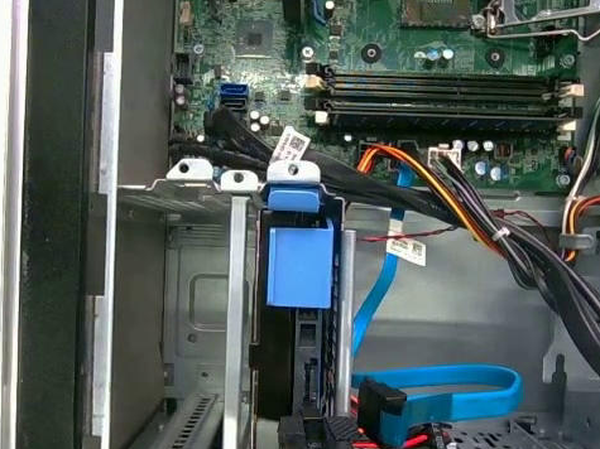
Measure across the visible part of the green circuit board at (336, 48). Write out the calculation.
True size ≈ 24.6 cm
Edges: (176, 33), (578, 72)
Apparent size = √((578 - 176)² + (72 - 33)²) = 404 px
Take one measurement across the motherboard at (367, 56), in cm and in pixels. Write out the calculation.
True size ≈ 24.4 cm
Edges: (176, 46), (577, 69)
Apparent size = √((577 - 176)² + (69 - 46)²) = 402 px
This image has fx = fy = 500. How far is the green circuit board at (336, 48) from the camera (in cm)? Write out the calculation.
Depth = focal length · true size / apparent size = 500 · 24.6 / 404 = 30.4 cm
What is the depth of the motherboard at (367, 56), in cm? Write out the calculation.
Depth = focal length · true size / apparent size = 500 · 24.4 / 402 = 30.3 cm
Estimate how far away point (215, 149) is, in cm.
26.0
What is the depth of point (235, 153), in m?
0.253
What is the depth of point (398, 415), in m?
0.164
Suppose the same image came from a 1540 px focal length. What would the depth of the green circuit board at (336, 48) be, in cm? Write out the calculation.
Depth = focal length · true size / apparent size = 1540 · 24.6 / 404 = 93.8 cm
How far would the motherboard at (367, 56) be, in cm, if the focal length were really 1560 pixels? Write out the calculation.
Depth = focal length · true size / apparent size = 1560 · 24.4 / 402 = 94.7 cm
